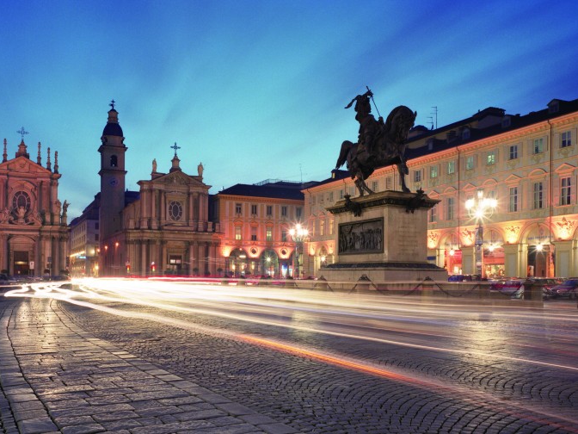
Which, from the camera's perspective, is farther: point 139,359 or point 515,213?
point 515,213

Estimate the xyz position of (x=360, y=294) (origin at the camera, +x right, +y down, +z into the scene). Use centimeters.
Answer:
(323, 351, 2787)

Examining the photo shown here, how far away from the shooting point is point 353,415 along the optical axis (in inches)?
246

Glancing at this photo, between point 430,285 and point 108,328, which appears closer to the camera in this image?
point 108,328

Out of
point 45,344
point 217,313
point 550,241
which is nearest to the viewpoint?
point 45,344

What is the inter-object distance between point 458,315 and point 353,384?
12.6m

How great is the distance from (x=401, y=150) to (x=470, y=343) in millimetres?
19235

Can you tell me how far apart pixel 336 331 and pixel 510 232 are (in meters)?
44.5

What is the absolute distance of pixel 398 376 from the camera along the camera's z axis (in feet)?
27.9

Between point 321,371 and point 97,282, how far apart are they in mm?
66251

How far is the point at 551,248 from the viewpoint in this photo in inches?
1977

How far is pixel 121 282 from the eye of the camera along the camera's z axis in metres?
72.9

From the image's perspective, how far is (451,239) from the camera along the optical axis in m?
62.0

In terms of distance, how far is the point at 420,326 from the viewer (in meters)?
16.0

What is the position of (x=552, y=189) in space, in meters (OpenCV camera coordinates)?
(21.51, -2.28, 51.31)

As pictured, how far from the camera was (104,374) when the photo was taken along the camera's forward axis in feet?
27.0

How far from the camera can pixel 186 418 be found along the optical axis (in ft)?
19.3

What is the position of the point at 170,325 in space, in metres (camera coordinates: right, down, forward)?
(-3.09, 2.84, 15.89)

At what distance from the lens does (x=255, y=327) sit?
15.6 metres

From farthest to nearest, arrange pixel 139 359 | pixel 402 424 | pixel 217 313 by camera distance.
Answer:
pixel 217 313
pixel 139 359
pixel 402 424

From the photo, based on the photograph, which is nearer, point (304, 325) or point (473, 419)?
point (473, 419)

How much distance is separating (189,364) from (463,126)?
61.5 metres

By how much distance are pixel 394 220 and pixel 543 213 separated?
28.2m
